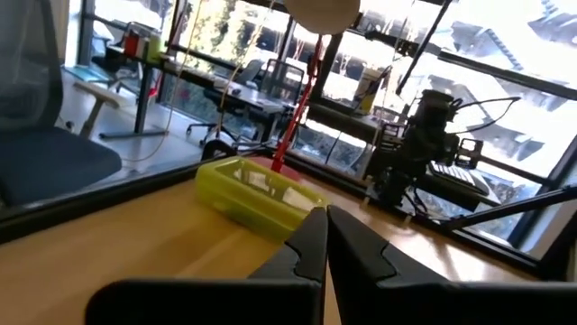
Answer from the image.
Prompt: how far away is the spot at pixel (19, 286) from the camera in this shot
Give it in centimeters.
Response: 25.2

Prompt: depth check: the spot at pixel (223, 74) beyond the spot at pixel (43, 159)? (yes/no)
Response: yes

Prompt: I'd like the distance from the camera to the spot at pixel (382, 224). Give it in centimeters.
Response: 64.2

Prompt: distance from camera to the spot at pixel (528, 75), in centimeters?
Response: 286.1

